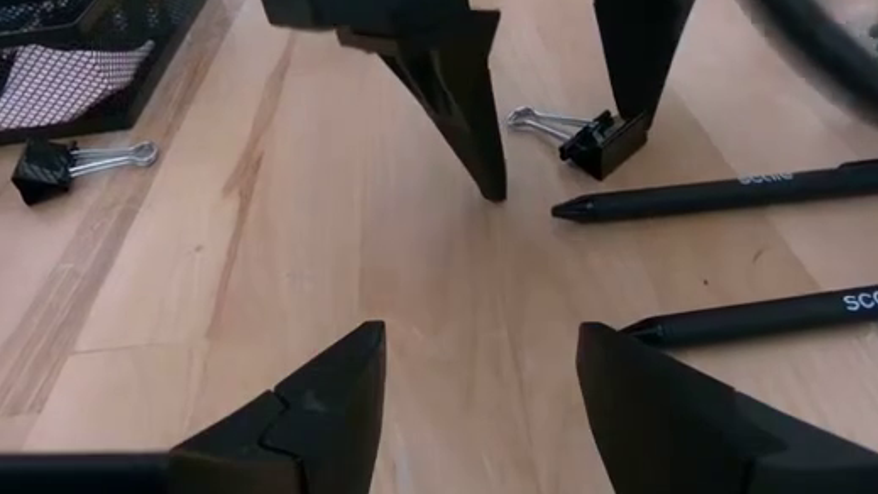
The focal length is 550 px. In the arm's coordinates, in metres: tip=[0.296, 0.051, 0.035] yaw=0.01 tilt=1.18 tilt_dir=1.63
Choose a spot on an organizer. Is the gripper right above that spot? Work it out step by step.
Organizer: at (44, 68)
Spot straight below the gripper: (492, 444)
Gap right in the picture ≈ -0.218 m
Gap up in the picture ≈ 0.210 m
Picture right, in the arm's axes = (cos(yaw), sin(yaw)) = (cos(0.01), sin(0.01)) = (1.000, 0.010)
Picture up, in the arm's axes = (-sin(yaw), cos(yaw)) = (-0.010, 1.000)
Move = gap right × picture right + gap up × picture up = -0.218 × (1.000, 0.010) + 0.210 × (-0.010, 1.000) = (-0.220, 0.208) m
New position = tip + move = (0.296, 0.051) + (-0.220, 0.208) = (0.076, 0.259) m
Length of the move = √((-0.220)² + 0.208²) = 0.303 m
Lined up (within 0.02 m)? 0.303 ≥ 0.02, so no
